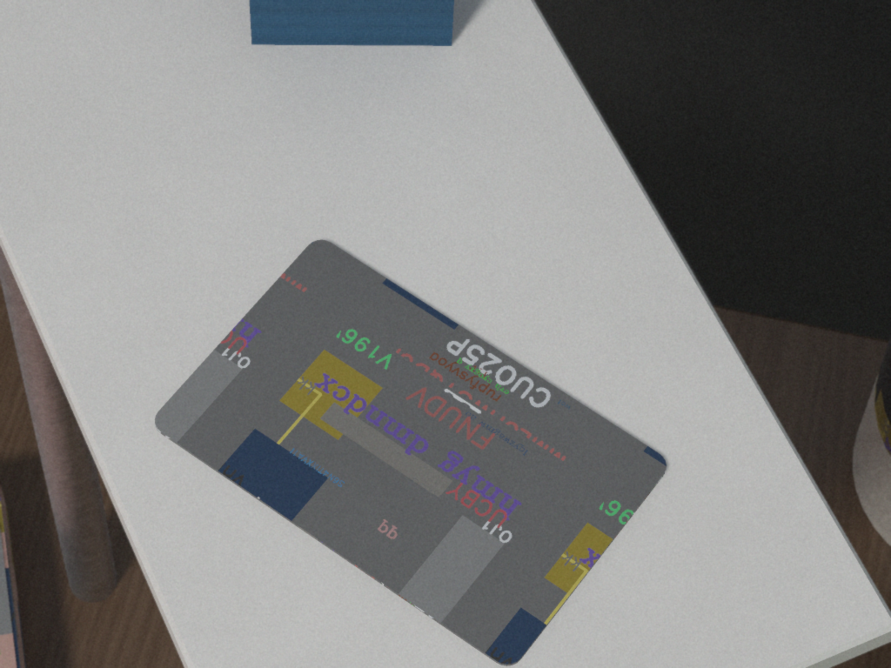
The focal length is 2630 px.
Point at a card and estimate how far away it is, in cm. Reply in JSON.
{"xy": [412, 450], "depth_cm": 50.6}
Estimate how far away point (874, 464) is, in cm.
78.0
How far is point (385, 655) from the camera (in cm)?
48.5
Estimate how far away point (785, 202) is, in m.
1.281
